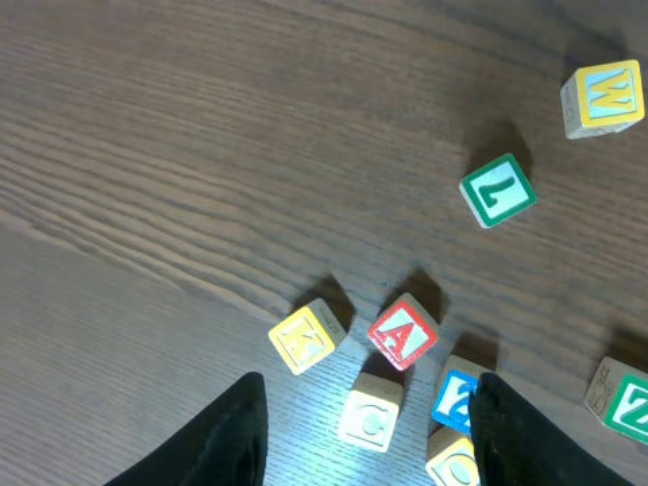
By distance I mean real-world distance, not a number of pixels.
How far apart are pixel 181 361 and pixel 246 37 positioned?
219 mm

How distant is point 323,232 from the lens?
10.94 inches

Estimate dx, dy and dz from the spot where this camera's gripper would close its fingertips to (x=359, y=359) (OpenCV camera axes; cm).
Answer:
(1.5, 3.9, 18.0)

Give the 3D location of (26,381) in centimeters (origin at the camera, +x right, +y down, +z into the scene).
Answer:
(-21.8, 10.2, 34.2)

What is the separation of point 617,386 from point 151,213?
29.9 centimetres

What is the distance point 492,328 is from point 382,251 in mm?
80

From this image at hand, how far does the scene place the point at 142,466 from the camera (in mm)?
64

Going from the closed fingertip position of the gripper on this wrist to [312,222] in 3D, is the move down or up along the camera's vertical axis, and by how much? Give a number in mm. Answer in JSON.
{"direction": "up", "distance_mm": 47}

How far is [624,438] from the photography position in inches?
9.24

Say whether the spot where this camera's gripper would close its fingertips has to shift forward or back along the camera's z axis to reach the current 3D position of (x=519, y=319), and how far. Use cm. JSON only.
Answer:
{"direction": "forward", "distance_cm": 15.3}

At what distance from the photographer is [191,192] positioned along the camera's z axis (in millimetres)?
301

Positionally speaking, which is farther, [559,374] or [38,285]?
[38,285]

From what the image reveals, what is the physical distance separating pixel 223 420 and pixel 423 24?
254mm

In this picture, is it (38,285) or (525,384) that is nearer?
(525,384)

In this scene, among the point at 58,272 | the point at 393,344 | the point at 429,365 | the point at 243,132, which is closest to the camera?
the point at 393,344

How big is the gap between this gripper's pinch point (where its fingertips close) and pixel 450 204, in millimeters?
184

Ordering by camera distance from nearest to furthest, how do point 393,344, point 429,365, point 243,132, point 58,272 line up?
point 393,344
point 429,365
point 243,132
point 58,272

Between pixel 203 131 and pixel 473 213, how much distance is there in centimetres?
18.2

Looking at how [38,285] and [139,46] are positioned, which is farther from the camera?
[38,285]

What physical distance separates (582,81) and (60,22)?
0.343 m

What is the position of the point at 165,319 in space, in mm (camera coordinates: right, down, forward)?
(-107, 52, 310)

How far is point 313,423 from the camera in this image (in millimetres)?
284

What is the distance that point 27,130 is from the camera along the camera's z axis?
0.334m

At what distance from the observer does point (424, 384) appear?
0.264 metres

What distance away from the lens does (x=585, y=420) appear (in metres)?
0.240

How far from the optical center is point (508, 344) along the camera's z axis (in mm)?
250

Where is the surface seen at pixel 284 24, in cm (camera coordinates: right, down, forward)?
(-2.5, -13.8, 28.0)
